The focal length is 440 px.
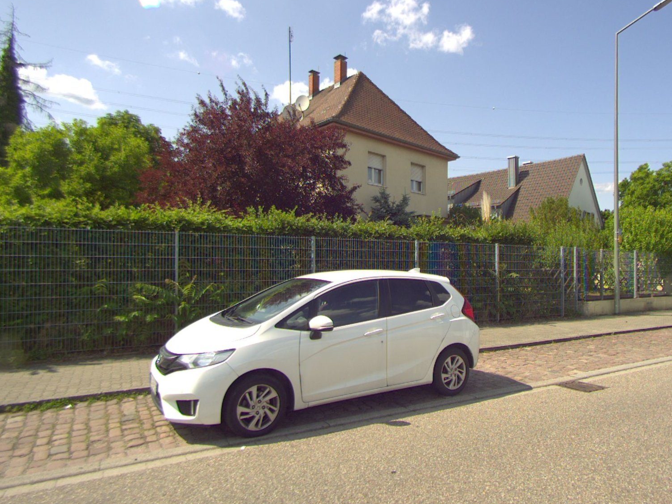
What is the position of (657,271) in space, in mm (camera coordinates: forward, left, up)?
(14524, -11168, -632)

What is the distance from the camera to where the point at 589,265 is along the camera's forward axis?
12946mm

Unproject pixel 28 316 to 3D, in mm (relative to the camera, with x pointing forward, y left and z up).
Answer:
(7145, 4712, -955)

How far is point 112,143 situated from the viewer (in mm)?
20820

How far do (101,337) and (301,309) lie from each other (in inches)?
185

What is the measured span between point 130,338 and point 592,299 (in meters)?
12.2

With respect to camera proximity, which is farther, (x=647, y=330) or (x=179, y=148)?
(x=179, y=148)

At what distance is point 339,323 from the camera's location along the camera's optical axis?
469cm

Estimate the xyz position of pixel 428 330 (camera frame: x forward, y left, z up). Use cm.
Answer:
(525, -113, -92)

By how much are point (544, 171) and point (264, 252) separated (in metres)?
31.0

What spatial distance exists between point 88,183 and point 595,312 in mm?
19780

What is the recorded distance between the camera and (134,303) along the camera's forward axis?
7.52 metres

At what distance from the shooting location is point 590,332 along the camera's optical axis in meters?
9.28

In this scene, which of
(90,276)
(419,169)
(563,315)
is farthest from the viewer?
(419,169)

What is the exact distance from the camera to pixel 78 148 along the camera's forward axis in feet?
68.4

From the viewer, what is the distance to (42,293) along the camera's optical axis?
24.0 ft

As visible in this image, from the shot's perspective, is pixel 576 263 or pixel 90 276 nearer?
pixel 90 276

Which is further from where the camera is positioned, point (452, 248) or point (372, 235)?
point (452, 248)

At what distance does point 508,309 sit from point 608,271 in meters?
7.22

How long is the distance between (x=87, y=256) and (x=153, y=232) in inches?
47.1

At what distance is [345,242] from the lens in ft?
32.5

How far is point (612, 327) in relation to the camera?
9.78m

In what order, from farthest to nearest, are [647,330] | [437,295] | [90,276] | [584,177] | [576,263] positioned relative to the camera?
[584,177] → [576,263] → [647,330] → [90,276] → [437,295]
